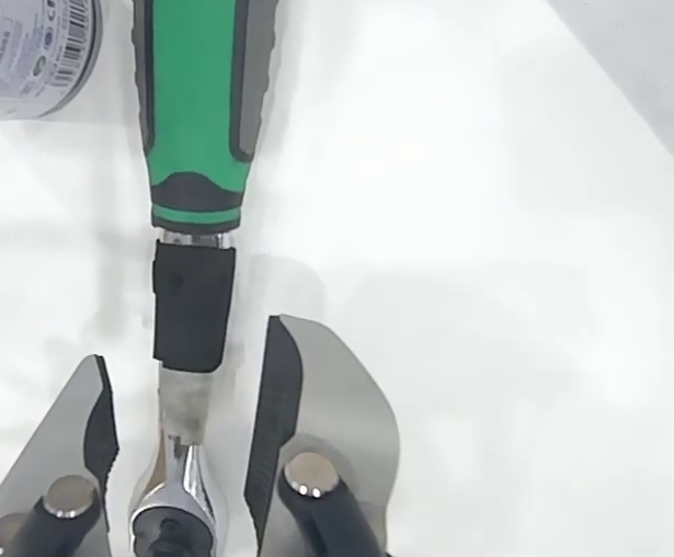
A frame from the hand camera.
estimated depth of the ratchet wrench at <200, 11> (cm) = 10.3
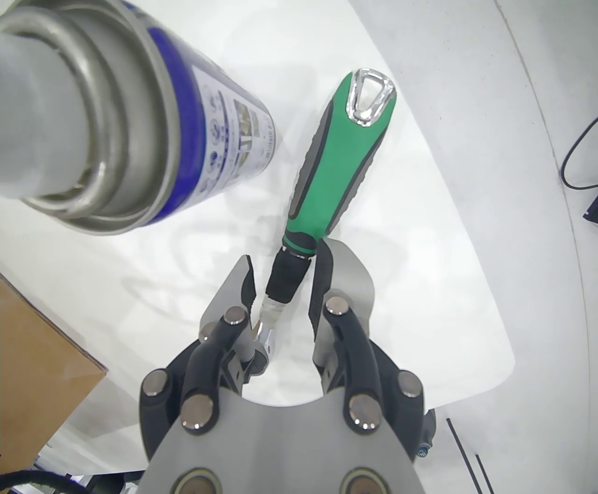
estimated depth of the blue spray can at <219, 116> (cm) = 5.2
